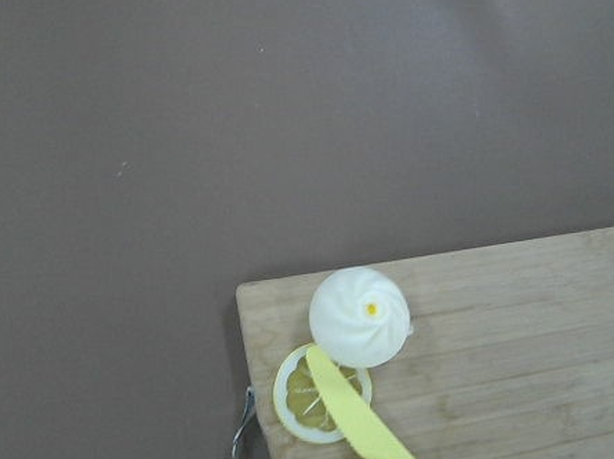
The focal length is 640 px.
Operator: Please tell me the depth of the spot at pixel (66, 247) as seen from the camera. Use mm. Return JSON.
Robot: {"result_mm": 393}
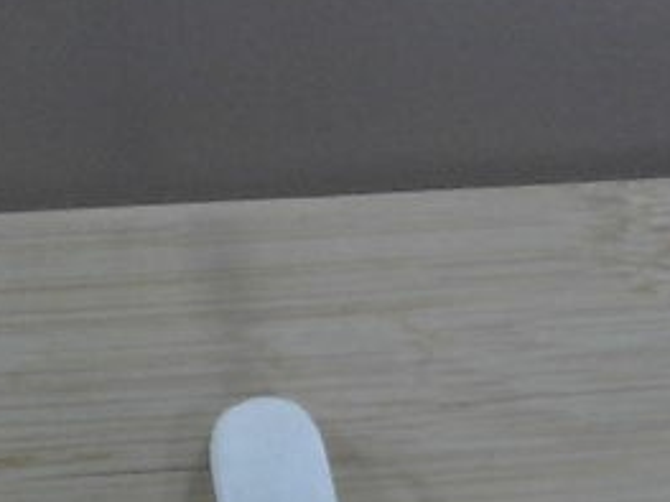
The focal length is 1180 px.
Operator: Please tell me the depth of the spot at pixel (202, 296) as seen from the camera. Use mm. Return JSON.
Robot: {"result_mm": 184}
